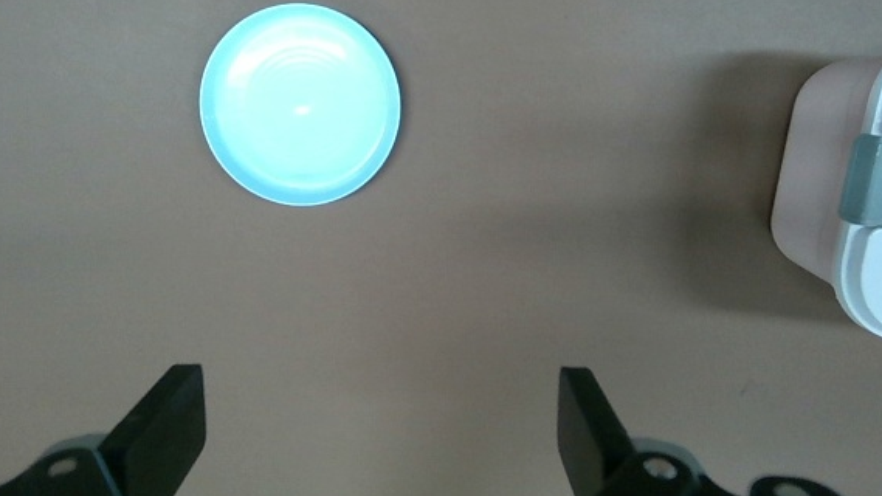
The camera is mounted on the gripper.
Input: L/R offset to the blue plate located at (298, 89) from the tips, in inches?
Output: Left: 4 inches
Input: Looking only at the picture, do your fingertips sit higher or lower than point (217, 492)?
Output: Higher
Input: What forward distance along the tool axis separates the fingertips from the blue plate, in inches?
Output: 16 inches
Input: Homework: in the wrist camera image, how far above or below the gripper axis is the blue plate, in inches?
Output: Up: 4 inches
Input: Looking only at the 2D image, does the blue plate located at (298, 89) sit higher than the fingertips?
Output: Yes
